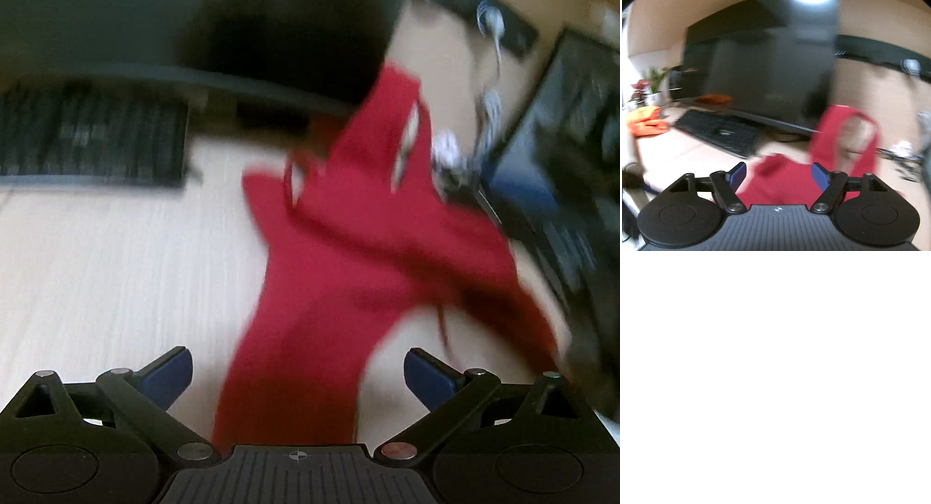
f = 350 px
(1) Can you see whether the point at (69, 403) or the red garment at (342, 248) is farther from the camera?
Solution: the red garment at (342, 248)
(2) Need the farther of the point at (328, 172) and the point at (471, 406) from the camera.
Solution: the point at (328, 172)
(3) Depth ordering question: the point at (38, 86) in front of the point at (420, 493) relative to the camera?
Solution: no
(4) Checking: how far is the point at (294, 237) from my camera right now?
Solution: around 0.310 m
